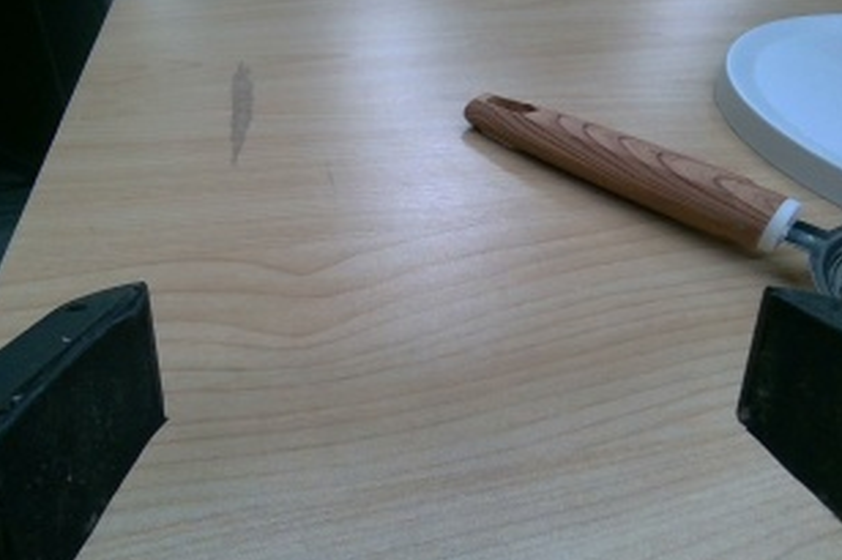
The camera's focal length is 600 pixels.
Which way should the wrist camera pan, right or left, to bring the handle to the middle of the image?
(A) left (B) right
(B) right
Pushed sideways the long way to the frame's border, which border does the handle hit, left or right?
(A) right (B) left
(B) left
